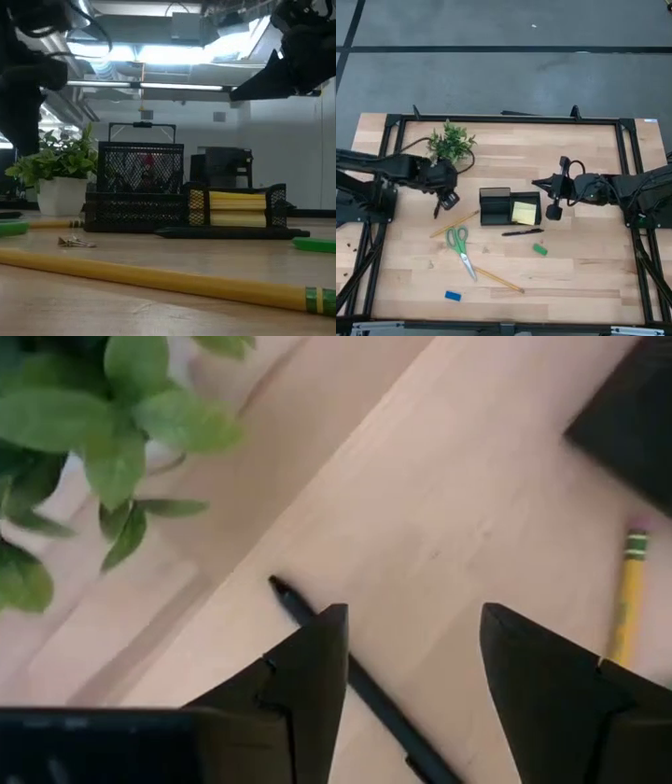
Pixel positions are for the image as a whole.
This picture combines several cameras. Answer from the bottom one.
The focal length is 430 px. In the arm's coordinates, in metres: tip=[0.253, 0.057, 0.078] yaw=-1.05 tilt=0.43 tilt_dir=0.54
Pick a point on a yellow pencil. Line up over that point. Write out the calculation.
Yellow pencil: at (624, 599)
Spot straight below the gripper: (389, 608)
Gap right in the picture ≈ 0.107 m
Gap up in the picture ≈ 0.003 m
Picture right, in the arm's axes = (cos(yaw), sin(yaw)) = (cos(-1.05), sin(-1.05)) = (0.498, -0.867)
Picture up, in the arm's axes = (-sin(yaw), cos(yaw)) = (0.867, 0.498)
Move = gap right × picture right + gap up × picture up = 0.107 × (0.498, -0.867) + 0.003 × (0.867, 0.498) = (0.056, -0.091) m
Goal = tip + move = (0.253, 0.057) + (0.056, -0.091) = (0.309, -0.034) m
Length of the move = √(0.056² + (-0.091)²) = 0.107 m
Lined up to begin with (within 0.02 m)? 0.107 ≥ 0.02, so no
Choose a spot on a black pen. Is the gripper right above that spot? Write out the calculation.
Black pen: at (361, 692)
Spot straight below the gripper: (389, 608)
Gap right in the picture ≈ -0.012 m
Gap up in the picture ≈ -0.038 m
Picture right, in the arm's axes = (cos(yaw), sin(yaw)) = (cos(-1.05), sin(-1.05)) = (0.498, -0.867)
Picture up, in the arm's axes = (-sin(yaw), cos(yaw)) = (0.867, 0.498)
Move = gap right × picture right + gap up × picture up = -0.012 × (0.498, -0.867) + (-0.038) × (0.867, 0.498) = (-0.039, -0.009) m
Goal = tip + move = (0.253, 0.057) + (-0.039, -0.009) = (0.214, 0.048) m
Length of the move = √((-0.039)² + (-0.009)²) = 0.040 m
Lined up (within 0.02 m)? 0.040 ≥ 0.02, so no
